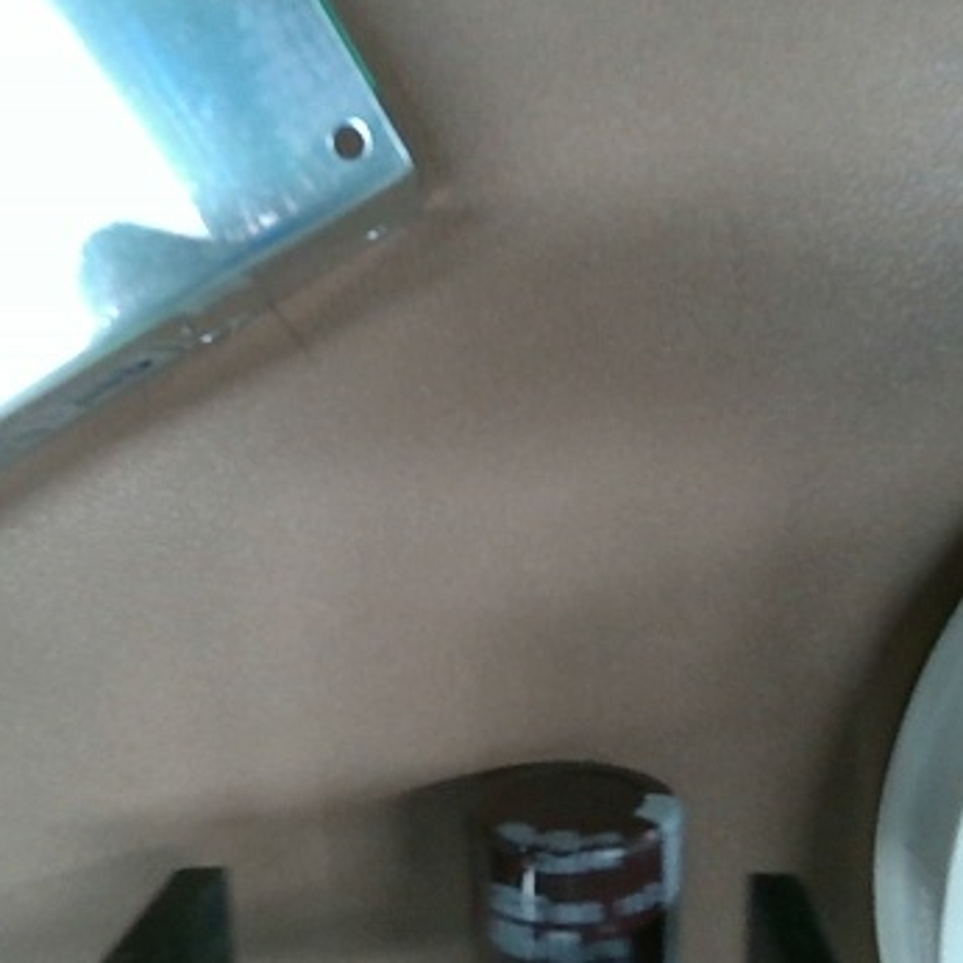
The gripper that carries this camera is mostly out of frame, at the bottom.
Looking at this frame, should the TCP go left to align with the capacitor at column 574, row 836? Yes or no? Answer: No
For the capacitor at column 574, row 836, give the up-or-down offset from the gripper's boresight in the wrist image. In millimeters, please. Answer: Should be 26 mm up.
